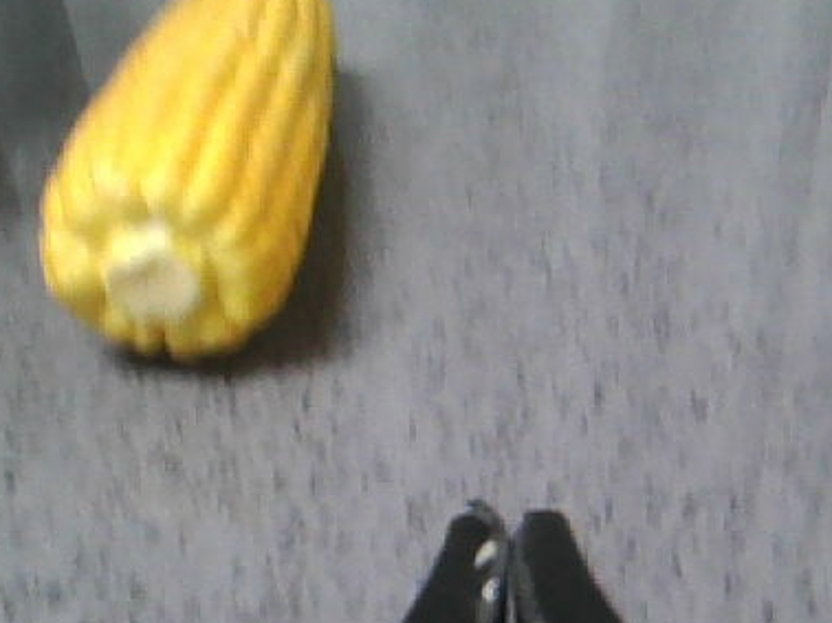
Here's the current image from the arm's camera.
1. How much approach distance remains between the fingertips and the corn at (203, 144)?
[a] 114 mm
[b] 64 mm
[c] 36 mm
a
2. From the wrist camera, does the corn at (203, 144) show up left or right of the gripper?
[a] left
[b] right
a
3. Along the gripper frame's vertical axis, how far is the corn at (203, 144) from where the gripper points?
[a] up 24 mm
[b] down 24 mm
a
